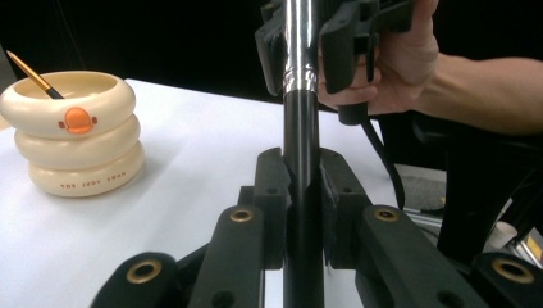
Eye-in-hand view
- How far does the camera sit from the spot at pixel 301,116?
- Roughly 3.5 inches from the viewpoint.
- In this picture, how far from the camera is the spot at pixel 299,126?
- The camera is 3.4 inches from the spot at pixel 299,126.
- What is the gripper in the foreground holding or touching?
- A dark rod with a shiny silver section
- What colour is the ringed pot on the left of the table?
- The pot is cream.
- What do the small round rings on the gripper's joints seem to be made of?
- Brass-coloured metal
